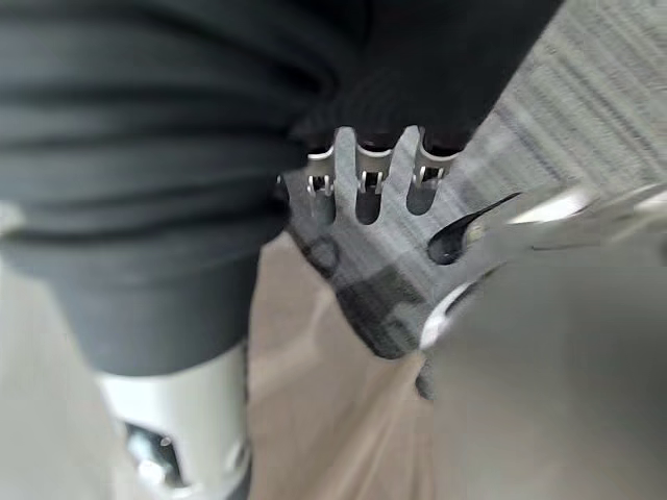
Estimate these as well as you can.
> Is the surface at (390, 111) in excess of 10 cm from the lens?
no
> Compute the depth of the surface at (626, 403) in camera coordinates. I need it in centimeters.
10.1 cm, roughly.
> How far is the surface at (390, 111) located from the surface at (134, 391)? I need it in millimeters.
Just about 84 mm.
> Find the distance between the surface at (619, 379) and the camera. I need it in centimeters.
Depth: 10.6 cm.
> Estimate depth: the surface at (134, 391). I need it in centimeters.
It's roughly 6.1 cm from the lens.
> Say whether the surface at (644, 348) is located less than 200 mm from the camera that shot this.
yes
